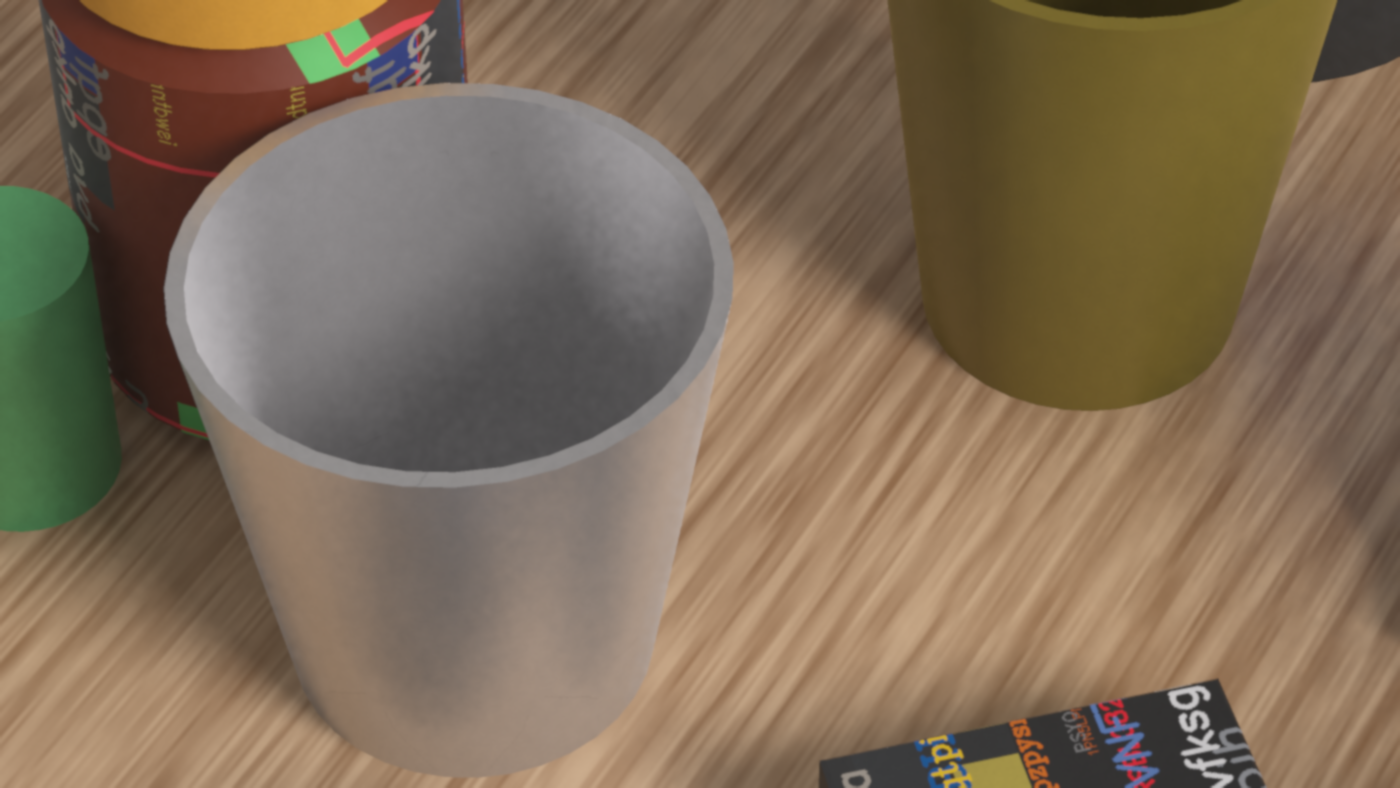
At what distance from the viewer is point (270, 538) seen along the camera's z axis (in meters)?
0.625

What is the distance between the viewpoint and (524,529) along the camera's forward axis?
605 millimetres

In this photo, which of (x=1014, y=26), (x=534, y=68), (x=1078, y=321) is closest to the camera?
(x=1014, y=26)

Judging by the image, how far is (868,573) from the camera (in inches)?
27.34

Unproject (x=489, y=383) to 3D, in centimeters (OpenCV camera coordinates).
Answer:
(-3.6, -0.2, 68.6)

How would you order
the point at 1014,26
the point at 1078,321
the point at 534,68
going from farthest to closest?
the point at 534,68
the point at 1078,321
the point at 1014,26

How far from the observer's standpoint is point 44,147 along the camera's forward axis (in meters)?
0.768

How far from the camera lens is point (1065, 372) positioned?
2.335 ft

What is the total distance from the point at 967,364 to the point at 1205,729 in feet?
0.365

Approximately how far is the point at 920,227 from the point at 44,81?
0.182 m

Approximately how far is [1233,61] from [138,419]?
20.8cm

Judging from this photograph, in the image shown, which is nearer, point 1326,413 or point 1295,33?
point 1295,33

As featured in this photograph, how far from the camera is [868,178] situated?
762 mm

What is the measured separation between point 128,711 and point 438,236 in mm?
96

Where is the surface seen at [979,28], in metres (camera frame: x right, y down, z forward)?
(0.045, -0.059, 0.649)

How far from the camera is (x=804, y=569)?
69.5cm

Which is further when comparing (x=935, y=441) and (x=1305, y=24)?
(x=935, y=441)

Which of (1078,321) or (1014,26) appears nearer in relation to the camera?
(1014,26)

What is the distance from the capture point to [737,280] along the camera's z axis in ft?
2.438

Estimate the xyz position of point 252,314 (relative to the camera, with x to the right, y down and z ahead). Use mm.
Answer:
(-72, -13, 650)

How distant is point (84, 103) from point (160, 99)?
0.020 metres

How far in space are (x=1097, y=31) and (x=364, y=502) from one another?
5.55 inches

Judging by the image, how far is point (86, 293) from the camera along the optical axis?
26.60 inches
